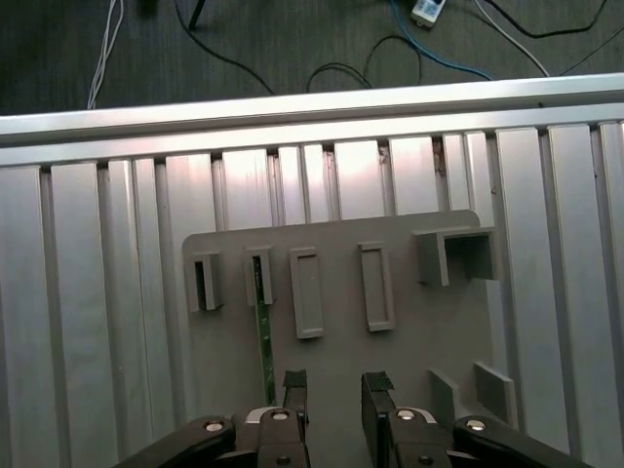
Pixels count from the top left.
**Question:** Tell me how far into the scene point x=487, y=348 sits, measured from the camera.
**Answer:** approx. 26.8 centimetres

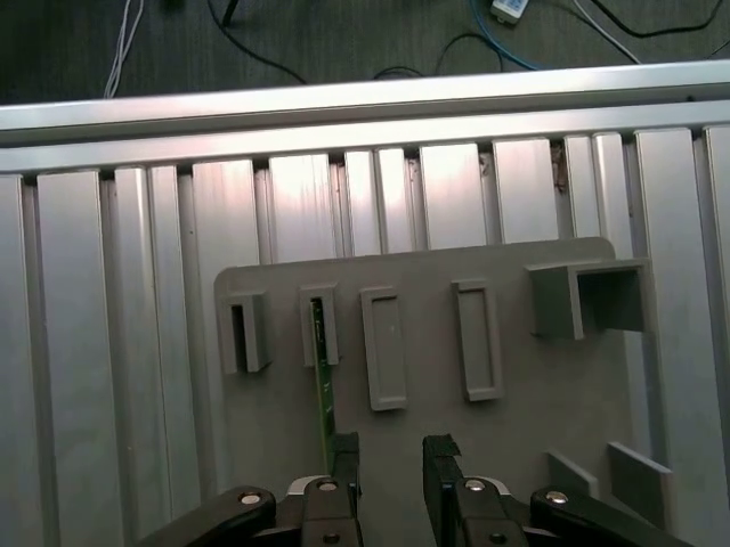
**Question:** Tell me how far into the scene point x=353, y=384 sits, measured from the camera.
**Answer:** approx. 22.6 centimetres

